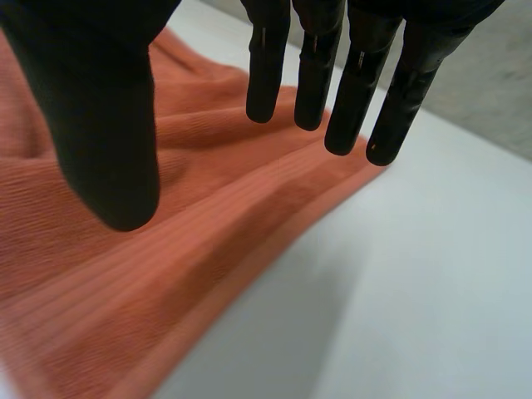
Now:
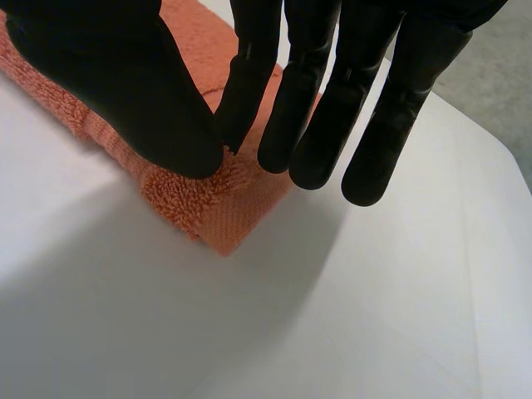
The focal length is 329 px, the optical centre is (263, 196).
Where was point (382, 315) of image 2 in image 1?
out of view
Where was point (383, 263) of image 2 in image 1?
[504, 369]
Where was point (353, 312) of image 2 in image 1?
out of view
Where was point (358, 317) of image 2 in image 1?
out of view
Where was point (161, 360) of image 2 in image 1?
out of view
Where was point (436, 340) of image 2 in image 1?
out of view
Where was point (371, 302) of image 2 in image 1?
out of view
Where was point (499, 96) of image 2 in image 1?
out of view
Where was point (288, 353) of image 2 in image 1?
out of view
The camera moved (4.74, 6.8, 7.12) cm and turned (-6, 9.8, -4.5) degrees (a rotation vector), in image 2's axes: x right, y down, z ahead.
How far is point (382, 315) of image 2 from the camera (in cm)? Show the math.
Same point in image 1: out of view, so can't triangulate
Estimated depth ≈ 17.4 cm
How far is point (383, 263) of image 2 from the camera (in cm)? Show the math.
Same point in image 1: (504, 369)
Lens distortion: small
Corrected for the turn = (504, 369) rotated by (6, -9.8, 4.5) degrees = (407, 327)
Shift in y = 327 - 263 = 64 px
Pixels from centre = 327 - 196 = 131 px
Depth = (focal length × move down - pixels from centre × move ahead) / shift = (329 × 6.8 - 131 × 7.12) / 64 = (2237.2 - 932.72) / 64 = 1304.48 / 64 = 20.4 cm
